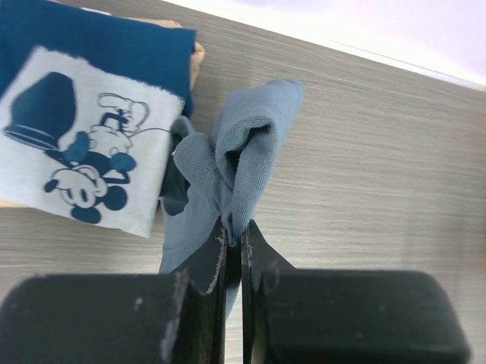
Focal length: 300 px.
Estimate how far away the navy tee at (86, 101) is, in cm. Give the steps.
True span ≈ 21.2 cm
Opposite edges: (63, 216), (104, 15)
Span in the image = sqrt((104 - 63)^2 + (216 - 15)^2) = 205 px
Depth = focal length * true span / span in the image = 300 * 21.2 / 205 = 31.0 cm
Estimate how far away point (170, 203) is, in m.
0.317
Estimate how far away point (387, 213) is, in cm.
49.8
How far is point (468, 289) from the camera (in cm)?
57.1
